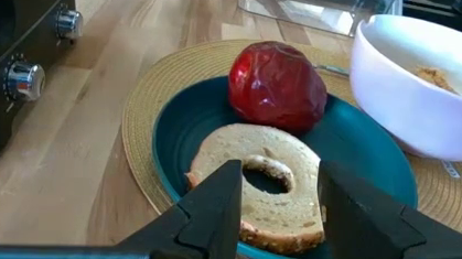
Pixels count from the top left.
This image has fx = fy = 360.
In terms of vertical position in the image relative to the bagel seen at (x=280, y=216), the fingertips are further up.
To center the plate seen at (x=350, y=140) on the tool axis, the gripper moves 8 centimeters to the right and 8 centimeters down.
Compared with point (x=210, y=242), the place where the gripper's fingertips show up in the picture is higher.
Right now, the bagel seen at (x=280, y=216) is 12 centimeters from the gripper tips.
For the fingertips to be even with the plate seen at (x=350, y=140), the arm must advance 20 centimeters.
